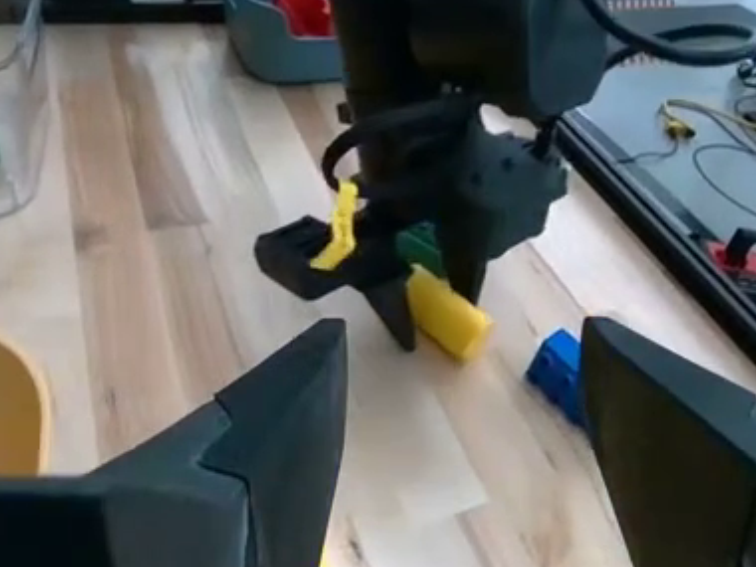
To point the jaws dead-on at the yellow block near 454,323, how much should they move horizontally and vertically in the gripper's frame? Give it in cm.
2.3 cm right; 12.6 cm down.

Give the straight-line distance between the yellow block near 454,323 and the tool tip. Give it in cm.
27.8 cm.

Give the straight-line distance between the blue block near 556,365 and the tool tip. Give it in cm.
27.7 cm.

